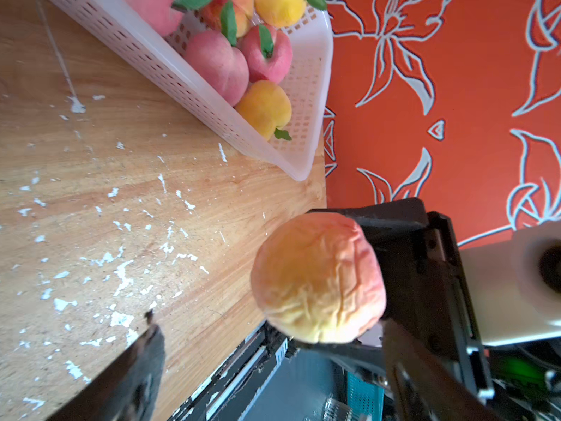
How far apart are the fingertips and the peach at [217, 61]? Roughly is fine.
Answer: The fingertips are 24cm from the peach at [217, 61].
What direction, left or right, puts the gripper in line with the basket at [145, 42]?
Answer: Looks like left.
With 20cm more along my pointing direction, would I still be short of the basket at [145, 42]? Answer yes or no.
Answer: No.
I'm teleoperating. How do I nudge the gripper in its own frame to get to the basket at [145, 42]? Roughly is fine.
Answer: Move 8cm to the left, 11cm up and 12cm forward.
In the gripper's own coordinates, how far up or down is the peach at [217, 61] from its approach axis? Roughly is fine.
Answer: The up/down offset of the peach at [217, 61] from the tool axis, in the end effector's frame, is 10cm up.
